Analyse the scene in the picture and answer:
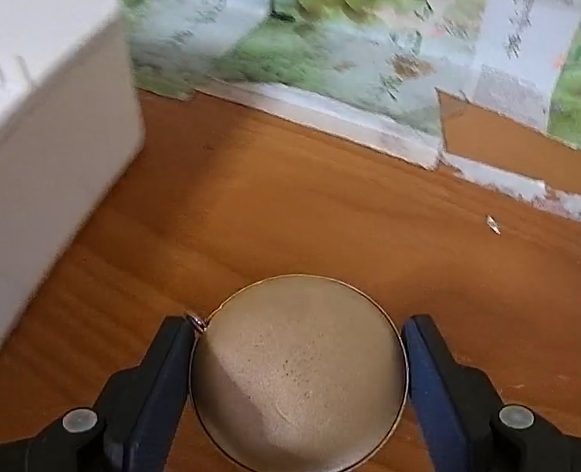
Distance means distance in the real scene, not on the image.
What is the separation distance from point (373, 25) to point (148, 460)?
30.1cm

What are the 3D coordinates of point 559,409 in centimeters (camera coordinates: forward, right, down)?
(17.3, 11.5, 7.7)

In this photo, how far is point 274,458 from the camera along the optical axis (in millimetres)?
101

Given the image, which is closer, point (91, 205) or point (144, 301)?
point (144, 301)

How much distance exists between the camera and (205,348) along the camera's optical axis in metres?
0.114

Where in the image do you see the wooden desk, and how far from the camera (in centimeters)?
(562, 275), 20.8 centimeters

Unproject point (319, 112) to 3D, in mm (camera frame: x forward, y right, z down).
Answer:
(266, 16, -70)

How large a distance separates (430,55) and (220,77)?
141 mm

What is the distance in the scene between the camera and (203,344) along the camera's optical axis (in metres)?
0.115

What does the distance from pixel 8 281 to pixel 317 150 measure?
0.170 m

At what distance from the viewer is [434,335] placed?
0.107 metres

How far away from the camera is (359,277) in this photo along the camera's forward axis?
0.698 feet

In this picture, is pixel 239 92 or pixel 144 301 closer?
pixel 144 301

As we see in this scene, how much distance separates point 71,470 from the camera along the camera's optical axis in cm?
6.5

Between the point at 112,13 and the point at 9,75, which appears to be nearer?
the point at 112,13

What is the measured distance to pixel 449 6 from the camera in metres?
0.262

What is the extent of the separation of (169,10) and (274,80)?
13.2 cm

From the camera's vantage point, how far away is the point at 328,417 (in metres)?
0.102
